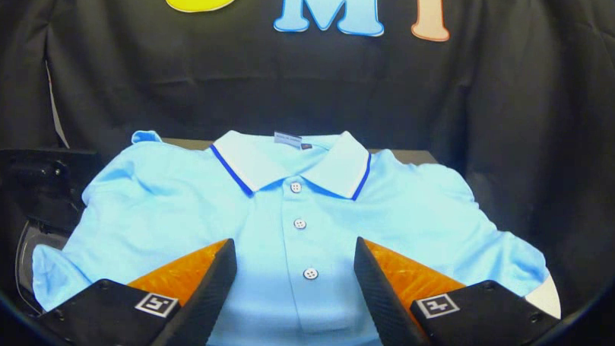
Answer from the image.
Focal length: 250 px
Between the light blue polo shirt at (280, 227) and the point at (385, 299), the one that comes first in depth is the point at (385, 299).
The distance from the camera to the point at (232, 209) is 20 cm.
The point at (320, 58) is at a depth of 79 cm.
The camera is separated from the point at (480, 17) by 62 cm.
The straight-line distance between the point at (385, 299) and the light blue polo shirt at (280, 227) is 11 cm.
